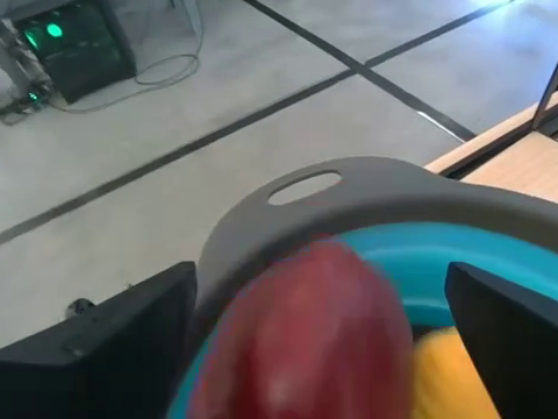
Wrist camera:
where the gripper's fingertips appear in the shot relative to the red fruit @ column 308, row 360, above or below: Above.
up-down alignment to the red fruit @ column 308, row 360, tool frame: Down by 0.021 m.
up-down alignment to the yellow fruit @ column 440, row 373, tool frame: Down by 0.043 m.
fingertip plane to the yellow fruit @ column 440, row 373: 0.009 m.
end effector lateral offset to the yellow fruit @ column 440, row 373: Right by 0.041 m.
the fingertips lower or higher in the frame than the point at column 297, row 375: Higher.
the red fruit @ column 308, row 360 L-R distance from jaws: Left by 0.006 m.
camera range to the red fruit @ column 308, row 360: 0.107 m.
